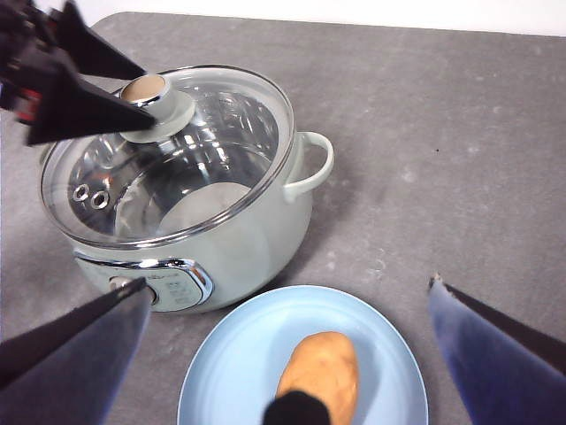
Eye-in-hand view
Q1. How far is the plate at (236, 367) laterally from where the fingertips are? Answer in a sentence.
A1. The horizontal offset in the image from the tool tip to the plate is 1.9 inches to the left.

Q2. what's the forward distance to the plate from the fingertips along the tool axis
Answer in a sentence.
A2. Ignoring sideways offset, the plate is ahead of the fingertips along the gripper's axis by 6.8 inches.

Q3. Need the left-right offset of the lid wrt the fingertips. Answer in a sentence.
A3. With respect to the gripper tips, the lateral displacement of the lid is 6.0 inches to the left.

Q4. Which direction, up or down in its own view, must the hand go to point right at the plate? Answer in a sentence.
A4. Pointing the TCP at the plate means moving it in the image down.

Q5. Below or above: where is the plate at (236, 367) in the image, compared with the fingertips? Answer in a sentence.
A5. The plate at (236, 367) appears below the fingertips in the image.

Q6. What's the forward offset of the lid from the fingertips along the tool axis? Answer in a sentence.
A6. The approach-axis offset between the TCP and the lid is 13.1 inches.

